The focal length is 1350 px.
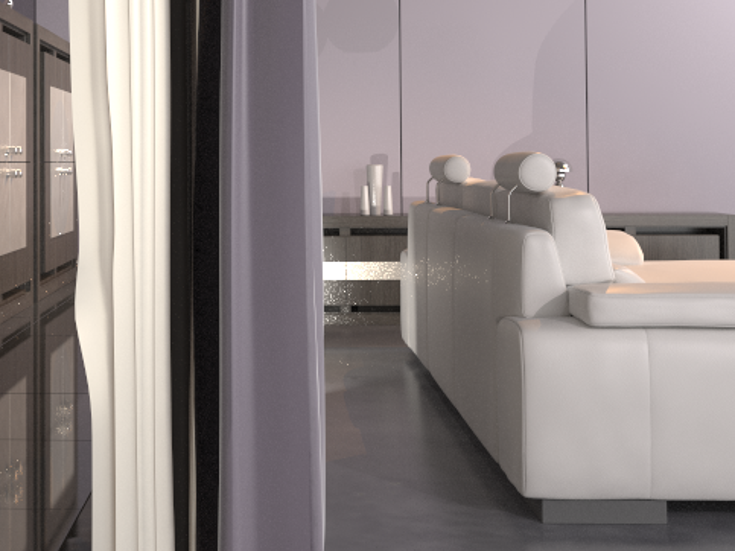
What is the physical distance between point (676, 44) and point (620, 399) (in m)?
4.61

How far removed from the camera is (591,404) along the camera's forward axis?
3.20 meters

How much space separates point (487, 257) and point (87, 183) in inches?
99.3

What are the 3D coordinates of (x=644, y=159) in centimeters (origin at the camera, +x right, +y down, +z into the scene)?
(148, -64, 745)

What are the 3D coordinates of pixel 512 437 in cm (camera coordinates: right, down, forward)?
(33, 37, 329)

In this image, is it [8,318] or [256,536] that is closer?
[256,536]

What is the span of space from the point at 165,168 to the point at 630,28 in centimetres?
617

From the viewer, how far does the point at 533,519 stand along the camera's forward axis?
329 cm

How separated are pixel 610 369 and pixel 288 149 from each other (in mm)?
1762

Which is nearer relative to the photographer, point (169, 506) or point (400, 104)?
point (169, 506)

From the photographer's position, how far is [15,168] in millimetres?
4561

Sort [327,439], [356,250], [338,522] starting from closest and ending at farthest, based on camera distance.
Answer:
[338,522]
[327,439]
[356,250]

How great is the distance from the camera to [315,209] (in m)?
1.79

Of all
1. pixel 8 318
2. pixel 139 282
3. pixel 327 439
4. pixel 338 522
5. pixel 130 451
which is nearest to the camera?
pixel 130 451

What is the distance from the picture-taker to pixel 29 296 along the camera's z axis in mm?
4948

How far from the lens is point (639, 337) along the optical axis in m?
3.21

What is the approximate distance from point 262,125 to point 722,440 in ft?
6.40

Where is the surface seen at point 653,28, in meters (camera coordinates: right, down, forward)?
(1.54, -1.34, 7.40)

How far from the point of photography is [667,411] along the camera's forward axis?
10.5 feet

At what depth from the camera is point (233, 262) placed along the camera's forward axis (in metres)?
1.59

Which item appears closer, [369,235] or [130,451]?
[130,451]

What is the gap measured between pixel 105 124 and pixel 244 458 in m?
0.59

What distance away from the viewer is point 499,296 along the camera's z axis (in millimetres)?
3466
